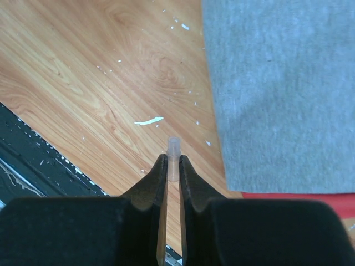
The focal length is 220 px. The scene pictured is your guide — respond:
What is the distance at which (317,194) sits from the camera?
0.207m

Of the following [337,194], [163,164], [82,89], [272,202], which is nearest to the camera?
[272,202]

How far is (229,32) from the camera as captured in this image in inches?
7.33

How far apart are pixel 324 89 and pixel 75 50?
0.822 feet

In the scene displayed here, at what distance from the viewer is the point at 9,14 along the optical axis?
239 millimetres

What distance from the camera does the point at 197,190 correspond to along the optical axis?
0.285 feet

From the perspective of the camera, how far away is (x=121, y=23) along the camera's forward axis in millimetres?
226

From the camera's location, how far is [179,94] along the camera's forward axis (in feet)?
0.771

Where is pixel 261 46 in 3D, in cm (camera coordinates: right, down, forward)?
(7.3, -7.2, 18.2)

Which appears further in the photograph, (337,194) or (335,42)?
(337,194)

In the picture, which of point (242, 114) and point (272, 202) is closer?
point (272, 202)

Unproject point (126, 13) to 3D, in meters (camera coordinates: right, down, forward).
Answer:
(-0.051, -0.123, 0.223)

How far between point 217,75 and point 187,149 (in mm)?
90

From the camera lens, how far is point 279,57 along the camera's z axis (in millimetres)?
181

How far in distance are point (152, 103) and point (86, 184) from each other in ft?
0.453

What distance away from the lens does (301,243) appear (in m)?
0.030

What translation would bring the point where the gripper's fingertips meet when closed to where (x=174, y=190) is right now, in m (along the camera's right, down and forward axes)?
(0.005, 0.052, 0.113)

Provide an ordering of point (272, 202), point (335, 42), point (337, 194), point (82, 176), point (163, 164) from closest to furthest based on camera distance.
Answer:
point (272, 202)
point (163, 164)
point (335, 42)
point (337, 194)
point (82, 176)

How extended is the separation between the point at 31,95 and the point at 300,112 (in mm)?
293

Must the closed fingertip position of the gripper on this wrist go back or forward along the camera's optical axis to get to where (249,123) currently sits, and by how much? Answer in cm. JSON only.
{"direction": "forward", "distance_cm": 5.1}

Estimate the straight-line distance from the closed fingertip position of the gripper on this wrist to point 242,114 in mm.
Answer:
92

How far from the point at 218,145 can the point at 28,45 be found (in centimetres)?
24.5

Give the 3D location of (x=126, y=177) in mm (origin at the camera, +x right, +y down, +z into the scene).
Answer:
(-61, 57, 266)

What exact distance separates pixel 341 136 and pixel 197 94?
13.8cm

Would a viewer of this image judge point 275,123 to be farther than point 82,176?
No

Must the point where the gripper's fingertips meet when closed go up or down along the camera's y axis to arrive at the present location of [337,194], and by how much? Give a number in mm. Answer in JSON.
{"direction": "down", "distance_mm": 40}

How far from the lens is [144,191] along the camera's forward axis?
0.085 meters
